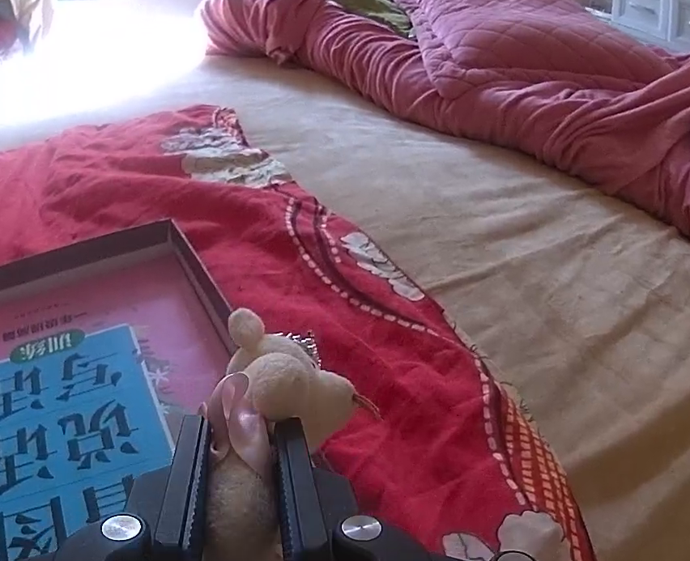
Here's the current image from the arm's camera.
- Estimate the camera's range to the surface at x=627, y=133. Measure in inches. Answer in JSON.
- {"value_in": 18.5}
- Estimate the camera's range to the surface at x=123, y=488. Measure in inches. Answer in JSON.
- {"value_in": 7.8}
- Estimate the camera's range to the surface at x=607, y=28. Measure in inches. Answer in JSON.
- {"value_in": 25.8}
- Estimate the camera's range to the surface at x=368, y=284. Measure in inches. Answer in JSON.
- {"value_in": 12.4}
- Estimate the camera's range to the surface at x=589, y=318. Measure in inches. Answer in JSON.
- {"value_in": 12.6}
